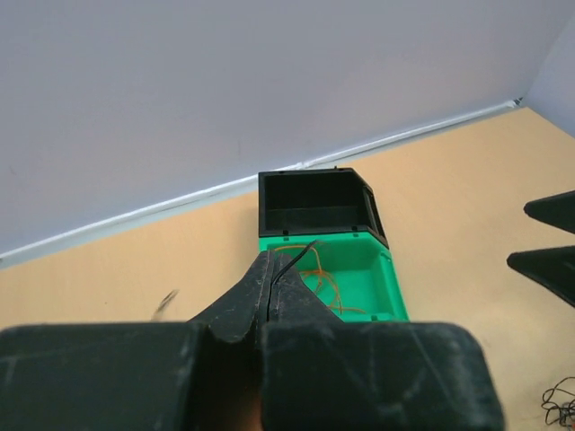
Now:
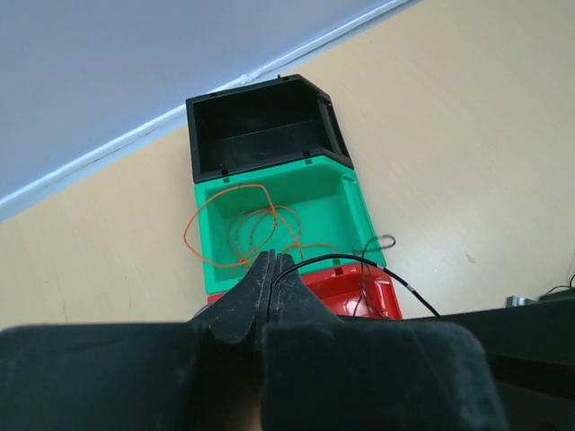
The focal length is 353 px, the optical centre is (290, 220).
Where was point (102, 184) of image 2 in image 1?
[170, 229]
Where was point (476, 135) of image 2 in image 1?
[495, 239]
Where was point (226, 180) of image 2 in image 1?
[286, 238]
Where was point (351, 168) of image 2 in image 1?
[387, 248]
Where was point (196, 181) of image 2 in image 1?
[260, 236]
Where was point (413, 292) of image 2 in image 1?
hidden
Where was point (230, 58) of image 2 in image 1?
[294, 148]
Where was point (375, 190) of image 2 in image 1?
[406, 272]
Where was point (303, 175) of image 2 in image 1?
[349, 246]
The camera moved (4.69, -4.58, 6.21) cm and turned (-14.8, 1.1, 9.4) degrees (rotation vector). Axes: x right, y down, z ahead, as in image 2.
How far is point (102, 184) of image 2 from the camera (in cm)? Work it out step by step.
Same point in image 1: (170, 229)
Lens distortion: small
Without the rotation = (170, 229) rotated by (14.8, -1.1, -9.4) degrees = (155, 157)
Parallax in x = 155 - 102 = 53 px
Pixels from centre = 155 - 290 = -135 px
Depth = (focal length * move right - pixels from centre * move ahead) / parallax = (353 * 4.69 - (-135) * 6.21) / 53 = (1655.57 - (-838.35)) / 53 = 2493.92 / 53 = 47.1 cm
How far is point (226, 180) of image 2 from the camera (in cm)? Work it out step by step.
Same point in image 1: (286, 238)
Lens distortion: small
Without the rotation = (286, 238) rotated by (14.8, -1.1, -9.4) degrees = (275, 147)
Parallax in x = 275 - 226 = 49 px
Pixels from centre = 275 - 290 = -15 px
Depth = (focal length * move right - pixels from centre * move ahead) / parallax = (353 * 4.69 - (-15) * 6.21) / 49 = (1655.57 - (-93.15)) / 49 = 1748.72 / 49 = 35.7 cm
